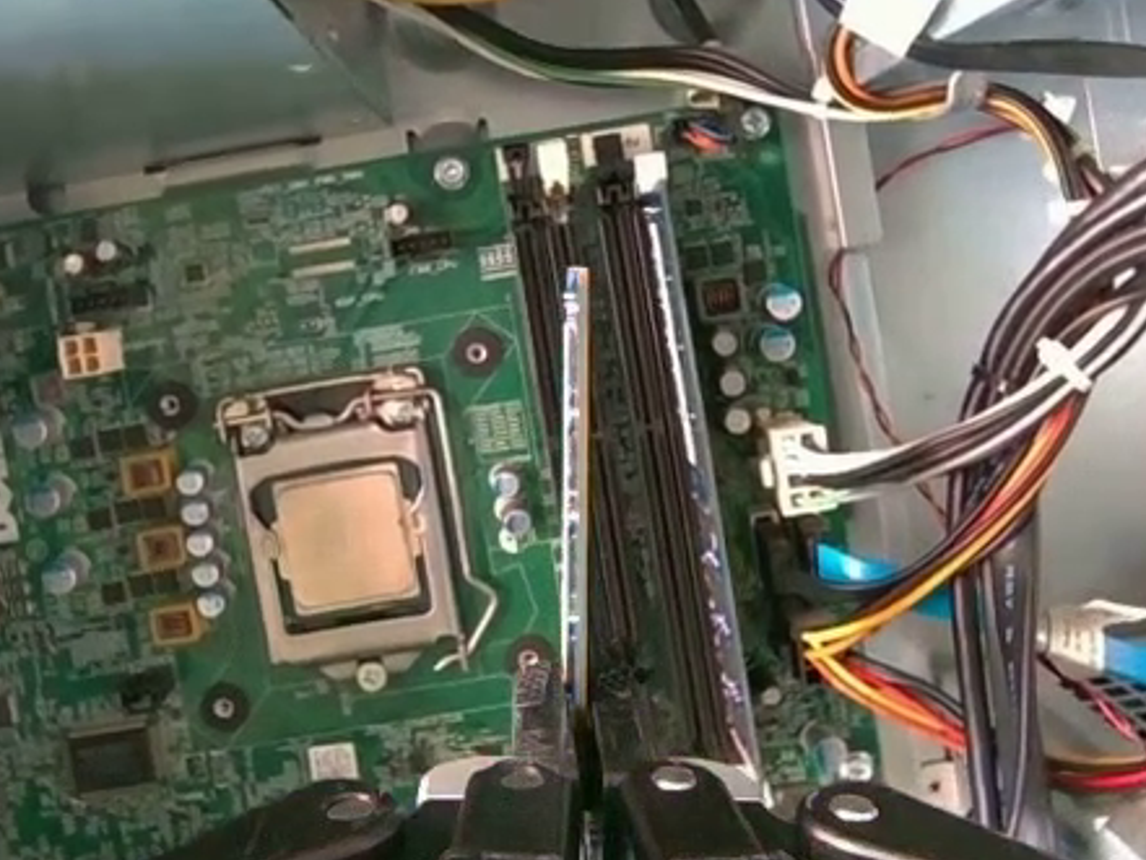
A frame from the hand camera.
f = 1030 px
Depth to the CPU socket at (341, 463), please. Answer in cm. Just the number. 24.4
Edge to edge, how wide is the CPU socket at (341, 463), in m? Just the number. 0.050
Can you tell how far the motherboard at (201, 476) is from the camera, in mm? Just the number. 243
